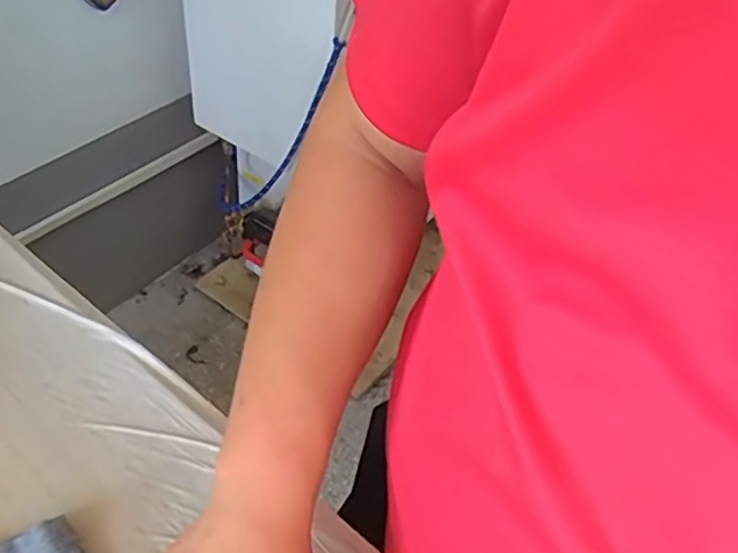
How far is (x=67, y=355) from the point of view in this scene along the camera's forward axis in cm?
56.6

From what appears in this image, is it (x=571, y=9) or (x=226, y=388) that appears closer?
(x=571, y=9)

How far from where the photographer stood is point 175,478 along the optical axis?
49.4cm

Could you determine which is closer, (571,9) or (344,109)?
(571,9)

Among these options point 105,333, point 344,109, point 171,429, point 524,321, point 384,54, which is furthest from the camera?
point 105,333

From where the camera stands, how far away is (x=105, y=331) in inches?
22.85

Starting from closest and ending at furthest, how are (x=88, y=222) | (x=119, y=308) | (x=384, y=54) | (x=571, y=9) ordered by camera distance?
(x=571, y=9)
(x=384, y=54)
(x=88, y=222)
(x=119, y=308)

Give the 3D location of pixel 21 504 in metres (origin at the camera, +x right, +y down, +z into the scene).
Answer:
(-0.248, 0.163, 0.471)

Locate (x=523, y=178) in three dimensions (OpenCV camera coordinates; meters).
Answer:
(0.056, -0.036, 0.260)

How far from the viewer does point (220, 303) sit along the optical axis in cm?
165.5

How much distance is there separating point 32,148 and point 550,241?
1.176 m

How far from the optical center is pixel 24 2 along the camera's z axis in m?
1.020

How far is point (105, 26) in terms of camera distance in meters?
1.156

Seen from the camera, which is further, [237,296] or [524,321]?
[237,296]

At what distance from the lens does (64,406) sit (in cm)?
52.9

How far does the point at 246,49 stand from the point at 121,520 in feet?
3.558

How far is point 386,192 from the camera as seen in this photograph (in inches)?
16.02

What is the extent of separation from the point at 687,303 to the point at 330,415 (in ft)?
0.704

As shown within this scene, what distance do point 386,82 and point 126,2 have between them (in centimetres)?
97.5

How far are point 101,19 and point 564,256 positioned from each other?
1.116 meters

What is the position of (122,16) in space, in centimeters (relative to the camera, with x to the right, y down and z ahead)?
(-43.1, -45.6, 115.8)

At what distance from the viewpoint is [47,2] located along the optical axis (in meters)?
1.048

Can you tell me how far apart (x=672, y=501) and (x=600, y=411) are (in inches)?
1.40
